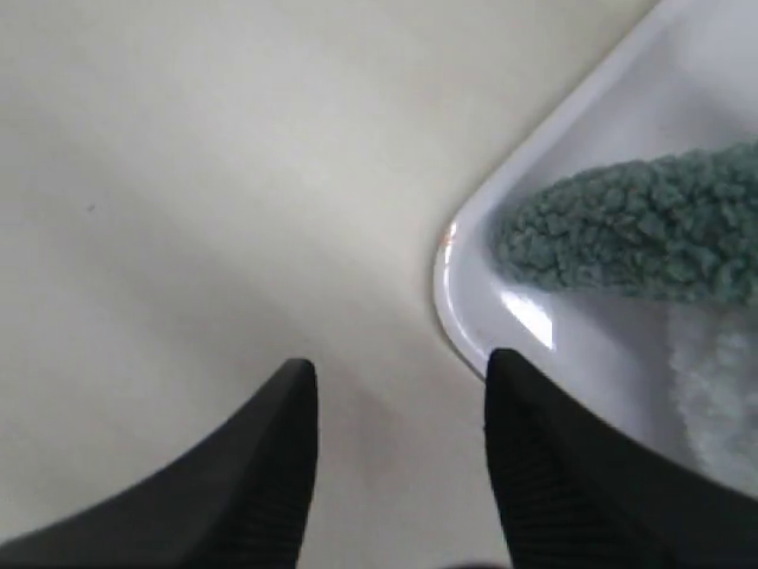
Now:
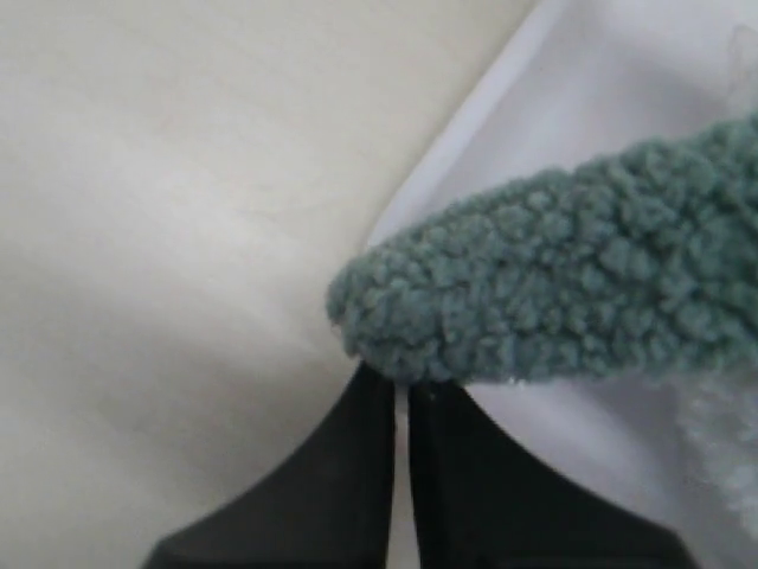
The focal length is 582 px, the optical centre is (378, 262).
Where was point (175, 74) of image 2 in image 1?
[418, 63]
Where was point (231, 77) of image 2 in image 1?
[459, 70]
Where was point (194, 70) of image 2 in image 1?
[432, 62]
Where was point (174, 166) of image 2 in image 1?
[409, 138]
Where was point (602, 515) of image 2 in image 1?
on the gripper
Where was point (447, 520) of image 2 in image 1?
on the gripper
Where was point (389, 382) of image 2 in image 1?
on the gripper
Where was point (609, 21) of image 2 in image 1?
out of view
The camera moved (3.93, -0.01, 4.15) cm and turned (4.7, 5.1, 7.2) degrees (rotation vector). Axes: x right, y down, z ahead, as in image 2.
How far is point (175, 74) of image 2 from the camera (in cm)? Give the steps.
In image 1: (418, 63)
Lens distortion: small
Corrected for the turn = (418, 63) rotated by (-4.7, -5.1, -7.2) degrees = (344, 115)
Disparity in x = 344 − 175 = 169 px
Pixels from centre = 344 − 378 = -34 px
Depth = (focal length × move right − pixels from centre × move ahead) / disparity = (582 × 3.93 − (-34) × 4.15) / 169 = (2287.26 − (-141.1)) / 169 = 2428.36 / 169 = 14.4 cm
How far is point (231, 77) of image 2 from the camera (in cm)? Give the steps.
In image 1: (459, 70)
Lens distortion: small
Corrected for the turn = (459, 70) rotated by (-4.7, -5.1, -7.2) degrees = (385, 118)
Disparity in x = 385 − 231 = 154 px
Pixels from centre = 385 − 378 = 7 px
Depth = (focal length × move right − pixels from centre × move ahead) / disparity = (582 × 3.93 − 7 × 4.15) / 154 = (2287.26 − 29.05) / 154 = 2258.21 / 154 = 14.7 cm
